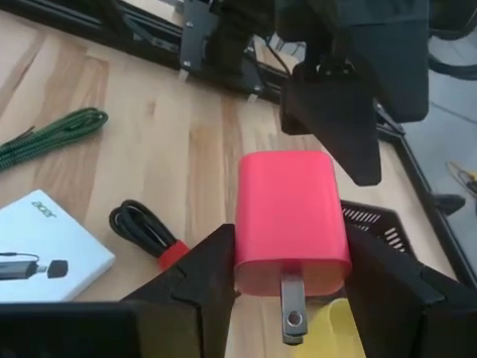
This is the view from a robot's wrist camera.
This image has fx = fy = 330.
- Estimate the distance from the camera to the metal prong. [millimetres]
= 86
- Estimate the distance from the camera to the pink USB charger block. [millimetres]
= 91
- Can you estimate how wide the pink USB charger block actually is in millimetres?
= 31
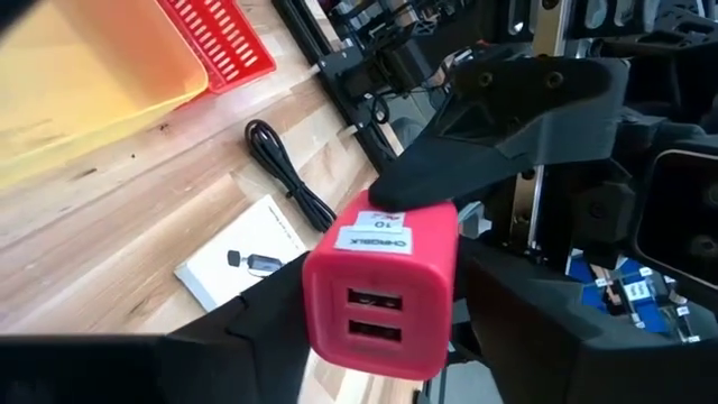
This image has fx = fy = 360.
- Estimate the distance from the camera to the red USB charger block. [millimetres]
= 77
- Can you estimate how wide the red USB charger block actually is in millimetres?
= 32
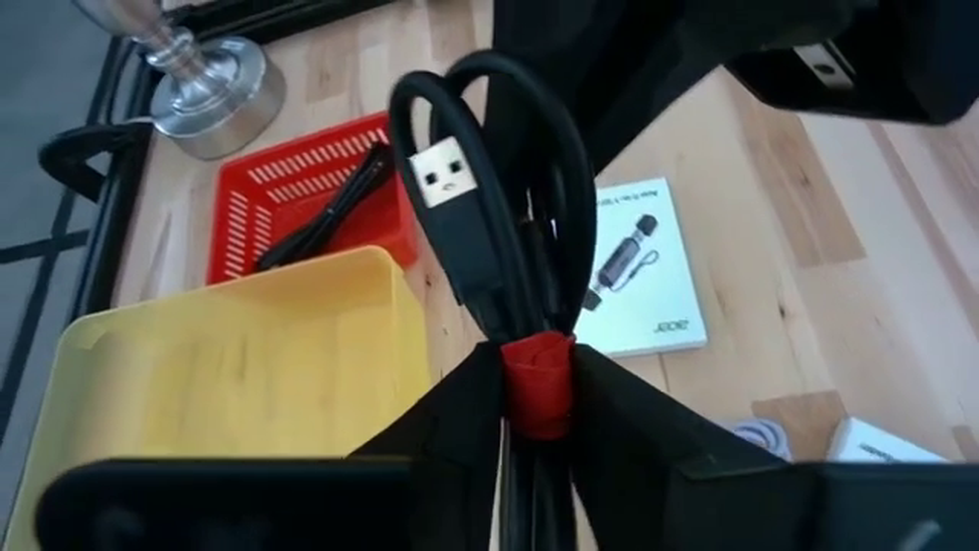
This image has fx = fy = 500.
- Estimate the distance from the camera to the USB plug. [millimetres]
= 101
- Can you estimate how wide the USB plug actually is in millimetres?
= 13
